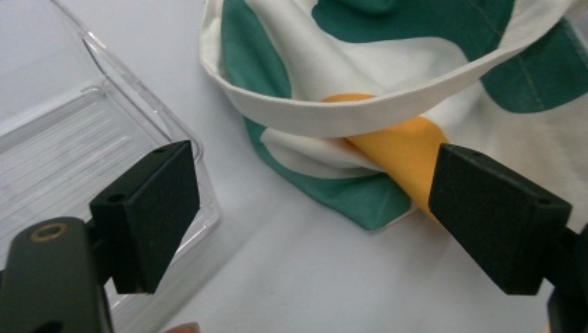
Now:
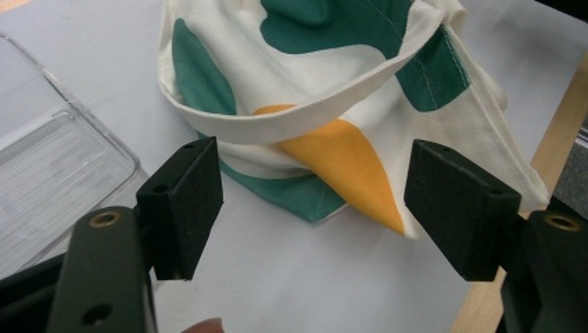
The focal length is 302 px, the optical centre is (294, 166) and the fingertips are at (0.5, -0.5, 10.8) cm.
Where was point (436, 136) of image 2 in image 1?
[542, 142]
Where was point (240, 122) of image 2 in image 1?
[313, 109]
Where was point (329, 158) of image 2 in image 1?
[408, 159]
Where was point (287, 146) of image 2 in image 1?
[359, 141]
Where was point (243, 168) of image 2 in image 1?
[294, 164]
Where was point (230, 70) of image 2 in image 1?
[296, 51]
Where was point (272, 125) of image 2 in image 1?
[350, 115]
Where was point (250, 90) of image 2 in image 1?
[320, 75]
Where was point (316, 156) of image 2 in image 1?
[394, 155]
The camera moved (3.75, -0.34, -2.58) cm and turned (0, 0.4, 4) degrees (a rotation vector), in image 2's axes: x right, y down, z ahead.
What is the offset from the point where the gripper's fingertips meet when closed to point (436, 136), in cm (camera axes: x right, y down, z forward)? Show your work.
Same point in image 1: (542, 142)
Lens distortion: small
Without the rotation = (542, 142) rotated by (0, -0.4, -4) degrees = (536, 125)
Disparity in x = 536 - 436 = 100 px
Pixels from centre = 536 - 294 = 242 px
Depth = (focal length · move right - pixels from centre · move ahead) / disparity = (302 · 3.75 - 242 · (-2.58)) / 100 = (1132.5 - (-624.36)) / 100 = 1756.86 / 100 = 17.6 cm
Right of the camera = (x - centre x) · depth / focal length = (436 - 294) · 17.6 / 302 = 8.3 cm
Down from the camera = (y - centre y) · depth / focal length = (136 - 166) · 17.6 / 302 = -1.7 cm
Offset = (right, down, depth) - fingertips = (8.3, -1.7, 17.6) - (0.5, -0.5, 10.8) = (7.8, -1.2, 6.8) cm
Would the fingertips close on that exact spot? no
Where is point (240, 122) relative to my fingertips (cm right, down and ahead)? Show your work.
Same point in image 1: (313, 109)
Lens distortion: small
Without the rotation = (313, 109) rotated by (0, -0.4, -4) degrees = (307, 108)
Disparity in x = 307 - 240 = 67 px
Pixels from centre = 307 - 294 = 13 px
Depth = (focal length · move right - pixels from centre · move ahead) / disparity = (302 · 3.75 - 13 · (-2.58)) / 67 = (1132.5 - (-33.54)) / 67 = 1166.04 / 67 = 17.4 cm
Right of the camera = (x - centre x) · depth / focal length = (240 - 294) · 17.4 / 302 = -3.1 cm
Down from the camera = (y - centre y) · depth / focal length = (122 - 166) · 17.4 / 302 = -2.5 cm
Offset = (right, down, depth) - fingertips = (-3.1, -2.5, 17.4) - (0.5, -0.5, 10.8) = (-3.6, -2.0, 6.6) cm
Would the fingertips close on that exact spot? no
